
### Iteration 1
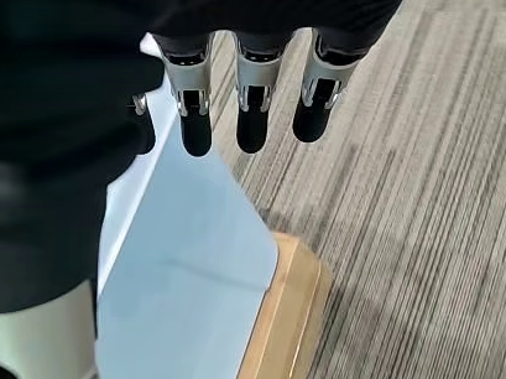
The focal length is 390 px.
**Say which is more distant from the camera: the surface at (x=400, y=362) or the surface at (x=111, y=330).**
the surface at (x=400, y=362)

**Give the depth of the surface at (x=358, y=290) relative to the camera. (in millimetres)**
It's roughly 591 millimeters from the lens.

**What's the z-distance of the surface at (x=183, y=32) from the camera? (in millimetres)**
99 millimeters or so.


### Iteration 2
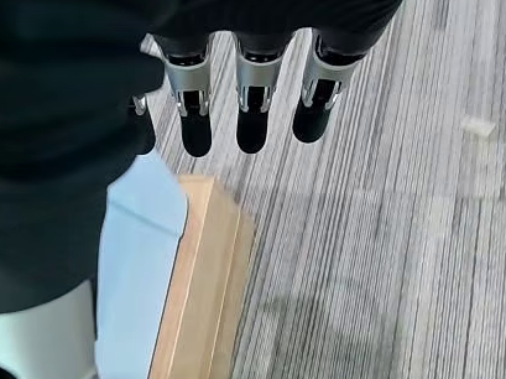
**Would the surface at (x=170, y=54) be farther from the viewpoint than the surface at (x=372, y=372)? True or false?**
False.

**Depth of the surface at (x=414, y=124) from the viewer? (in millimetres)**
I'd estimate 642 millimeters.

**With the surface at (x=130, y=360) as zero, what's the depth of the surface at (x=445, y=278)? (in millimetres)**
172 millimeters, approximately.

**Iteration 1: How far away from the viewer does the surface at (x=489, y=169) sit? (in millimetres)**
It's about 593 millimeters away.

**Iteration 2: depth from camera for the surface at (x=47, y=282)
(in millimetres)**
Looks like 60 millimeters.

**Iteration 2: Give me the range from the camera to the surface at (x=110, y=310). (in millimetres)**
Somewhere near 344 millimeters.

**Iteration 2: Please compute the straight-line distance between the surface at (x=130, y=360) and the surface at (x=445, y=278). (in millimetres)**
That's roughly 422 millimeters.

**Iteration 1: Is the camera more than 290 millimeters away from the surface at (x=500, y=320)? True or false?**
True.

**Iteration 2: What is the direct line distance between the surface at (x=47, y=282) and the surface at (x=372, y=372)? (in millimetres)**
approx 549 millimeters

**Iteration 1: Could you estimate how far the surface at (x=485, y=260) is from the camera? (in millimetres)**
It's about 544 millimeters away.

